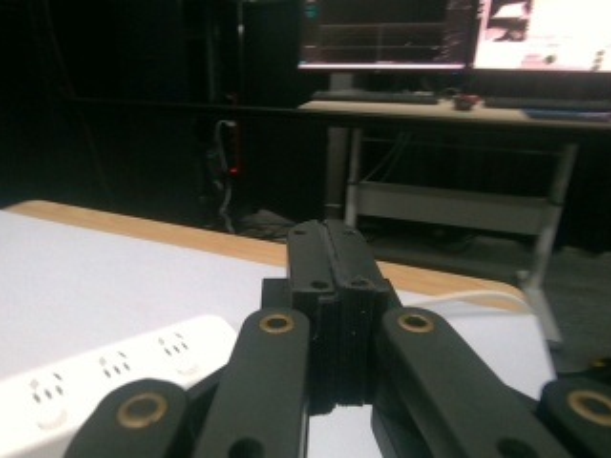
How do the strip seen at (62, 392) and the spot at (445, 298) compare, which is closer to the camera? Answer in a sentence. Between the spot at (445, 298) and the strip seen at (62, 392), the nearer to the camera turns out to be the strip seen at (62, 392).
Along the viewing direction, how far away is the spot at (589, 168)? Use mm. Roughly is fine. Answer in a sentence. Seen from the camera, the spot at (589, 168) lies at a depth of 1797 mm.
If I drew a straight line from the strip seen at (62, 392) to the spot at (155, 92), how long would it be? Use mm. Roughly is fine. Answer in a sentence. The segment joining the strip seen at (62, 392) and the spot at (155, 92) has a length of 1507 mm.
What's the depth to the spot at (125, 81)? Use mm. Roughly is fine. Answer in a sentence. The range from the camera to the spot at (125, 81) is 1519 mm.
